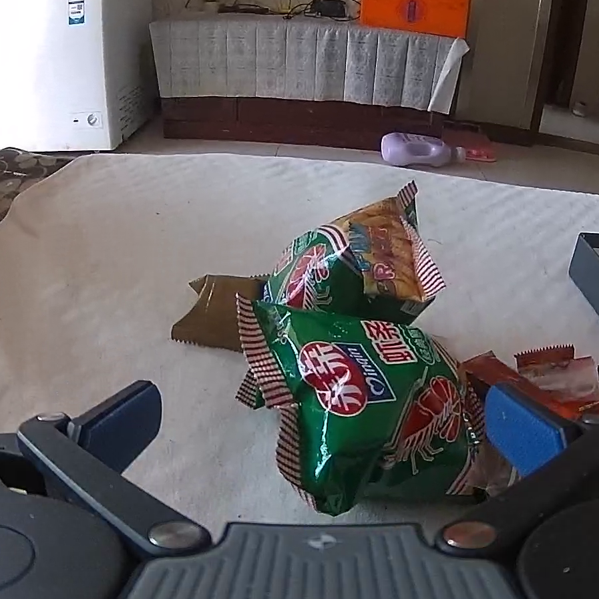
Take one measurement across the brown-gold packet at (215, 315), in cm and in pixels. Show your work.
Physical size ≈ 4.9 cm
Endpoints: (210, 346), (223, 275)
Apparent size = √((223 − 210)² + (346 − 275)²) = 72 px
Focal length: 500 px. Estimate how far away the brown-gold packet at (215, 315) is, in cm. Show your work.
Depth = focal length × physical size ÷ apparent size = 500 × 4.9 ÷ 72 = 34.0 cm
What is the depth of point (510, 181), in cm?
183.4
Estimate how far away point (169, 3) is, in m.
2.005
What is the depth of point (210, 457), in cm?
25.0
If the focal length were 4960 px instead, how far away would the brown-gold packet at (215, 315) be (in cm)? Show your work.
Depth = focal length × physical size ÷ apparent size = 4960 × 4.9 ÷ 72 = 337.6 cm
